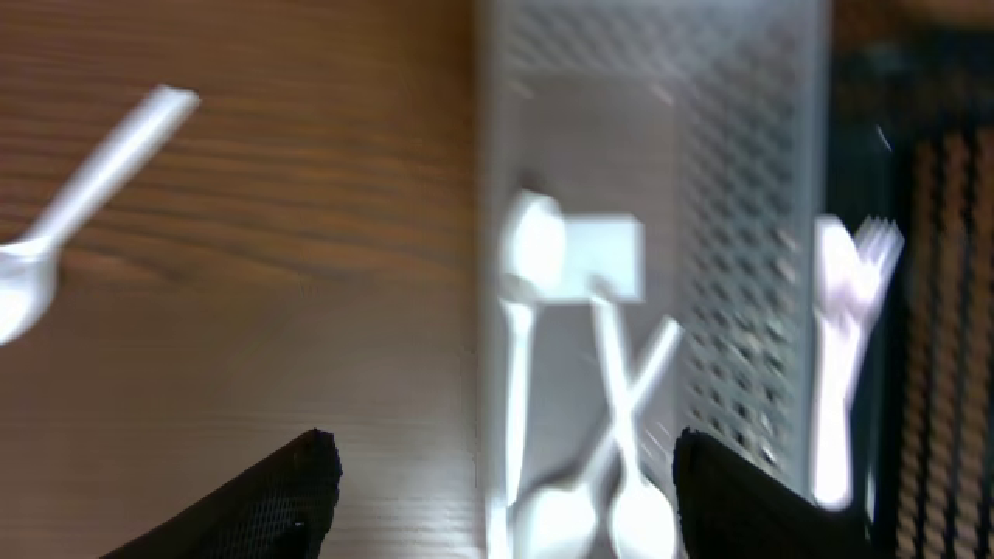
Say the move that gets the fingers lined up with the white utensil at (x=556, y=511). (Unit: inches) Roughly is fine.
1 inch to the right, then 7 inches down
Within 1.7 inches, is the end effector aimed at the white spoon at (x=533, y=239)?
yes
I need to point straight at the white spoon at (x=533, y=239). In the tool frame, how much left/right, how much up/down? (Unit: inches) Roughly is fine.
1 inch right / 1 inch down
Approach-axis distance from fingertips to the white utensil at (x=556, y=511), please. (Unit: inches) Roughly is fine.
roughly 5 inches
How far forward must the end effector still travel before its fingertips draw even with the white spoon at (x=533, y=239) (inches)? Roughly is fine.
roughly 7 inches
